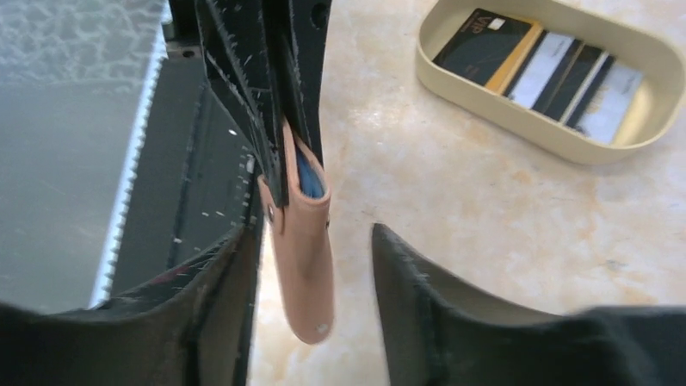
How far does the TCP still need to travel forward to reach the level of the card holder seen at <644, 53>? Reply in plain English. The along-axis distance from the fingertips to the card holder seen at <644, 53> works out to 17 cm.
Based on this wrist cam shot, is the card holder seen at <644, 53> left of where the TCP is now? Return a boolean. False
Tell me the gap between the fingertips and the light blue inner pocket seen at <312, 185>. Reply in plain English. Straight-line range from the fingertips to the light blue inner pocket seen at <312, 185>: 2 cm.
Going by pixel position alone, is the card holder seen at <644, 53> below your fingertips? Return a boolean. False.
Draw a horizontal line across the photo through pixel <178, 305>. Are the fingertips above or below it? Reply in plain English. The fingertips appear above pixel <178, 305> in the photo.
